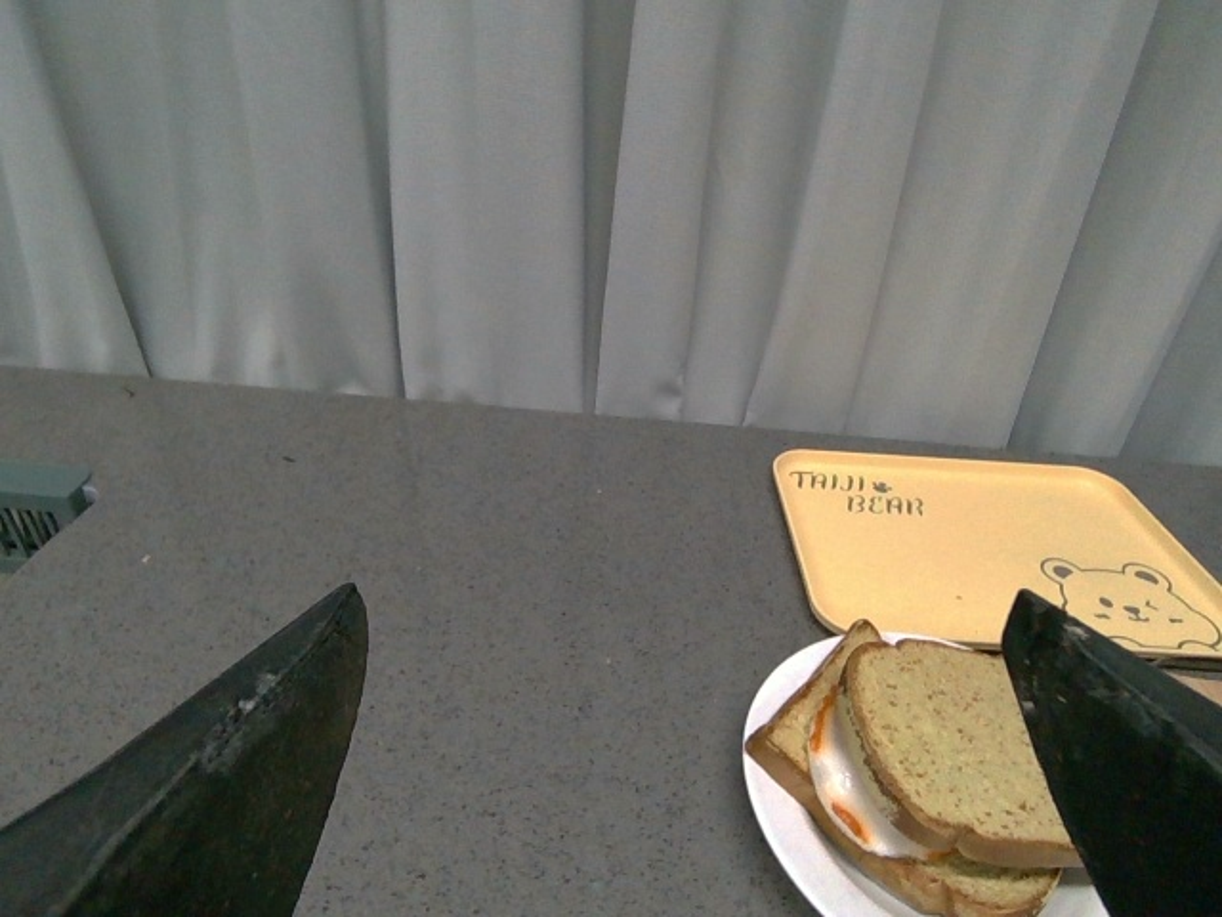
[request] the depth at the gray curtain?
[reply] About 24.1 in
